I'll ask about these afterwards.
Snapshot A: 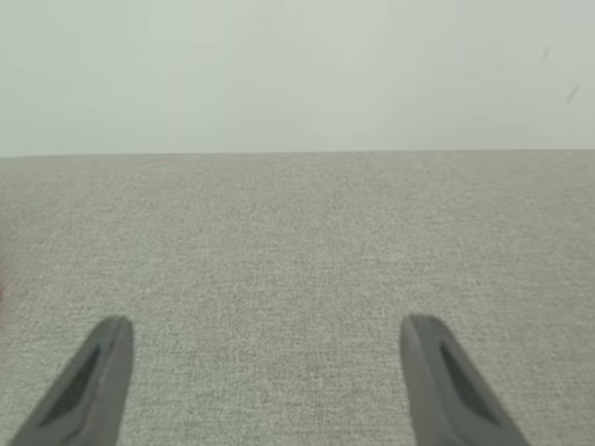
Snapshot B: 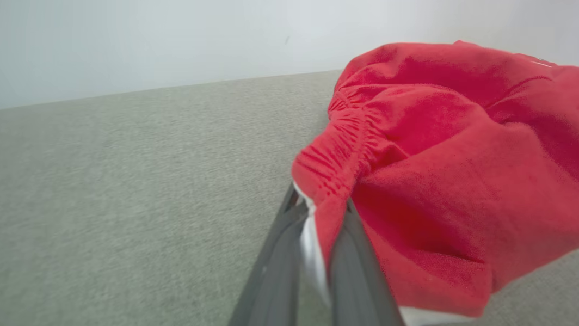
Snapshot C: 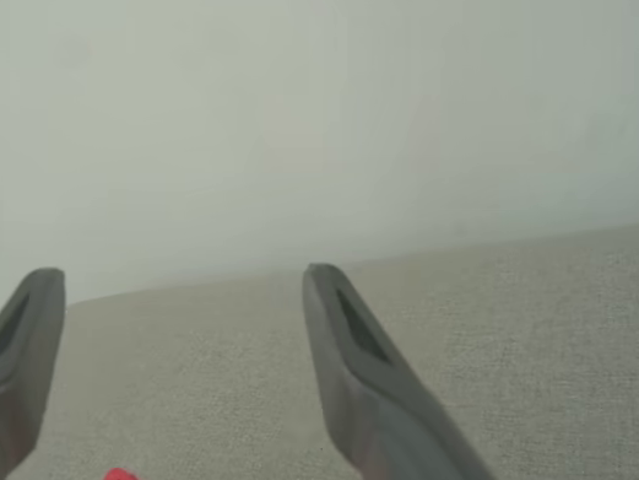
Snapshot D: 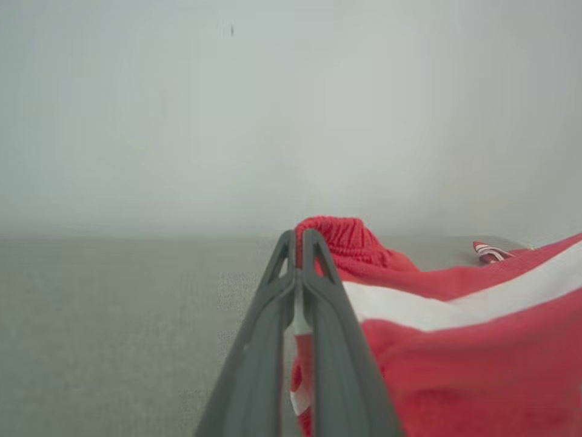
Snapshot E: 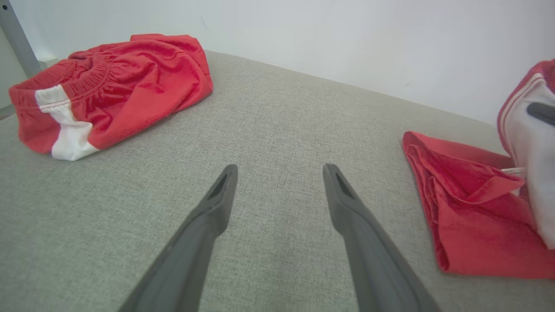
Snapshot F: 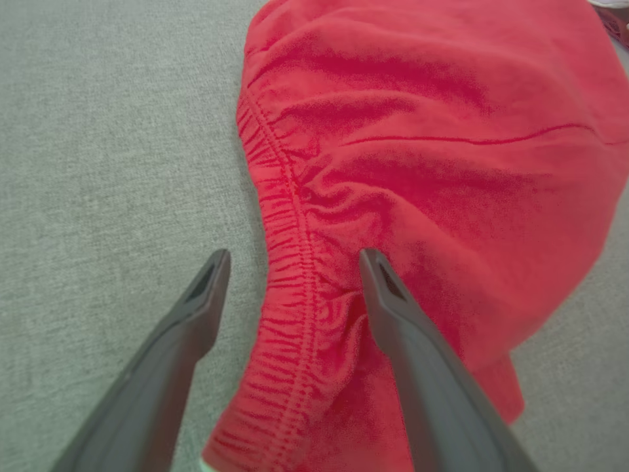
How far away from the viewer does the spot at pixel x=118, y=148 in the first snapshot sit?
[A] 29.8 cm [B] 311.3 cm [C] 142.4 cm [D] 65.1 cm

D

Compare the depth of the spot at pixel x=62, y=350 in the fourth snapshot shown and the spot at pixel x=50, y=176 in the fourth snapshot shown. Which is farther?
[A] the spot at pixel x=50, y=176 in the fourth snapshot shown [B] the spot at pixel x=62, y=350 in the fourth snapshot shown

A

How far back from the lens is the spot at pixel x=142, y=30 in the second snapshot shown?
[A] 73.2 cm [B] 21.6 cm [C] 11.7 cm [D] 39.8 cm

D

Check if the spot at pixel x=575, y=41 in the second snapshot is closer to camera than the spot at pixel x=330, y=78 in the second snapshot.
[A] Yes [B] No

B

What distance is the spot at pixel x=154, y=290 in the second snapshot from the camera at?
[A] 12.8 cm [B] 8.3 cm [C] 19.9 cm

A

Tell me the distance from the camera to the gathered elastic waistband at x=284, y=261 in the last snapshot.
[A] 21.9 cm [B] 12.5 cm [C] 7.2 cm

B

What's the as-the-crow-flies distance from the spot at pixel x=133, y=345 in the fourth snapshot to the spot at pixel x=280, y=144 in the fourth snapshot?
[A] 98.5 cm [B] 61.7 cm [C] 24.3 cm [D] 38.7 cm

D

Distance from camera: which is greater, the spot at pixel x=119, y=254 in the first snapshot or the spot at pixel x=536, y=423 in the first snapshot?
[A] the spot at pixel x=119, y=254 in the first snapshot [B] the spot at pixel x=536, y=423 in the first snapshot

A

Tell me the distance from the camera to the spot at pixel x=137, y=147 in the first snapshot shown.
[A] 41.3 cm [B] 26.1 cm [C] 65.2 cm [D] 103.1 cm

C

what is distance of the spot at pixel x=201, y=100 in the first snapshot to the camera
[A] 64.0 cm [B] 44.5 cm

A

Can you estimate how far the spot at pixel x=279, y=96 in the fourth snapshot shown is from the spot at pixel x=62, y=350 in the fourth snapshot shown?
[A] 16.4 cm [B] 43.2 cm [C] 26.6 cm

B

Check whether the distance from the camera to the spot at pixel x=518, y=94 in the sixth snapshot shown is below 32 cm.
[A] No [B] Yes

B

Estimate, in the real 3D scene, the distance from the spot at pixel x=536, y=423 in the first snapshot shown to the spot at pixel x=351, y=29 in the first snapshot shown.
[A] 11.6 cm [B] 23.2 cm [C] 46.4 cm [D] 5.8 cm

C

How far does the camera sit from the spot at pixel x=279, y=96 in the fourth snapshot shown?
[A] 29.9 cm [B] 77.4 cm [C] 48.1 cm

C

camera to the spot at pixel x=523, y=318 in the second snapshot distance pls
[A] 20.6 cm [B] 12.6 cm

B

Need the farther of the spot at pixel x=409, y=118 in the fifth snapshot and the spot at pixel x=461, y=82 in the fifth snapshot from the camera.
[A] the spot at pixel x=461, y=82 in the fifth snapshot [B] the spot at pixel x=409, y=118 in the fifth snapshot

A

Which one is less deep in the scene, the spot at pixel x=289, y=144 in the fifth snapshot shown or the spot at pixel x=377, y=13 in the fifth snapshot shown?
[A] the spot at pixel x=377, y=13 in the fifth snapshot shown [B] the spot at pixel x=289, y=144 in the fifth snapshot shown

B

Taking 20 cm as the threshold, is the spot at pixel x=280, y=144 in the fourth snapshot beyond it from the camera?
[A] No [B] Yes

B

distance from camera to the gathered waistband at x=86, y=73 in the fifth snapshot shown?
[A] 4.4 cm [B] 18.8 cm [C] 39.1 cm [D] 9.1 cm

B

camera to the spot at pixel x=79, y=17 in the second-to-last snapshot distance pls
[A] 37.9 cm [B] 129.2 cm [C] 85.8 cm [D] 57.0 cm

D

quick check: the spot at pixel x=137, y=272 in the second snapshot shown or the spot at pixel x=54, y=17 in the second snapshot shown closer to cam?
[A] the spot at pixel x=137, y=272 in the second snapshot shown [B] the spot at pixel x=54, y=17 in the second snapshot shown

A

